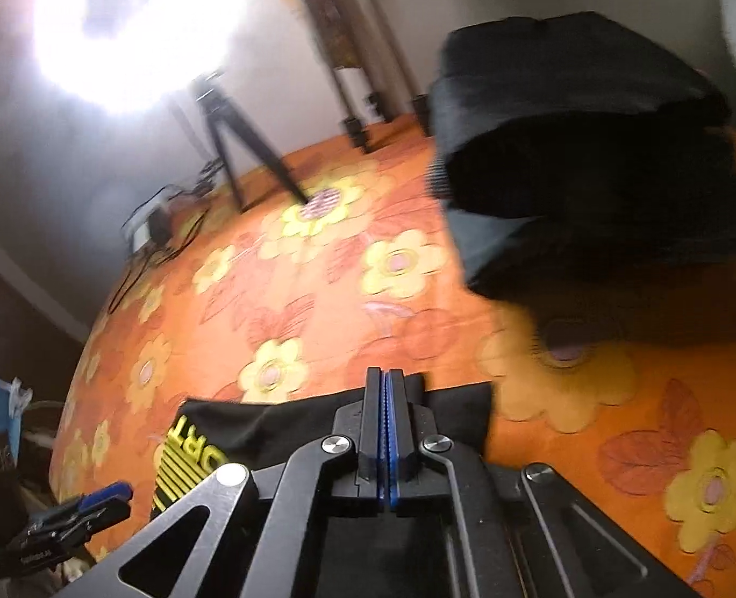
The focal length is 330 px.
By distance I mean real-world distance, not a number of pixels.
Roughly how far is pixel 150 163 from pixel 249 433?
58.6cm

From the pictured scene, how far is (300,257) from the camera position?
0.32 meters

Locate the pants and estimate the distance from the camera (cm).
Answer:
(247, 428), 19.8 cm

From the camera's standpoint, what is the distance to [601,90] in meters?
0.10

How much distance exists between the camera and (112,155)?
487 millimetres

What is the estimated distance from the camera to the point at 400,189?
31.8cm

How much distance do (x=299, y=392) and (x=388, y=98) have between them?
405 mm

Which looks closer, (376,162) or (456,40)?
(456,40)

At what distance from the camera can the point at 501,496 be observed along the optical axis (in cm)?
6.1

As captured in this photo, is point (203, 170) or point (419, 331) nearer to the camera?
point (419, 331)

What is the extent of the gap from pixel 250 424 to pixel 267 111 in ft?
1.48

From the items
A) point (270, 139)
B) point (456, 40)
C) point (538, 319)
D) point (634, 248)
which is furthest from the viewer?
point (270, 139)

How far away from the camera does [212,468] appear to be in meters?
0.20

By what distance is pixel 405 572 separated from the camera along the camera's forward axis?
120 millimetres

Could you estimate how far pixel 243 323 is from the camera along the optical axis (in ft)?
0.97

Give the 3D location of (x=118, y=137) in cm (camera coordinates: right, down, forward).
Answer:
(-49.1, -31.1, 45.3)

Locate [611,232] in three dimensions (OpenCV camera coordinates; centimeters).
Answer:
(12.5, -3.4, 13.4)

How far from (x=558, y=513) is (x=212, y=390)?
0.28m
